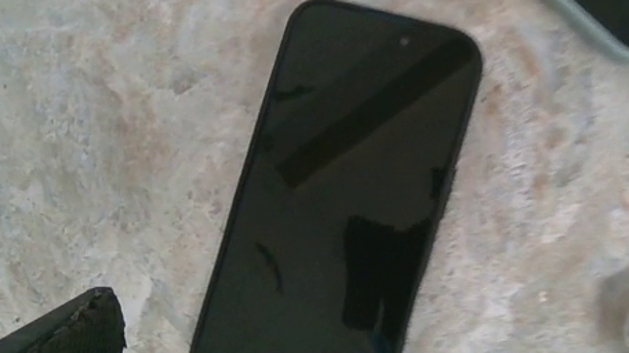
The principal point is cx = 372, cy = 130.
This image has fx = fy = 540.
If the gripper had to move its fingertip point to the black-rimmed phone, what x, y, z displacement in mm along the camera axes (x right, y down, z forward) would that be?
(-13, -1, 99)
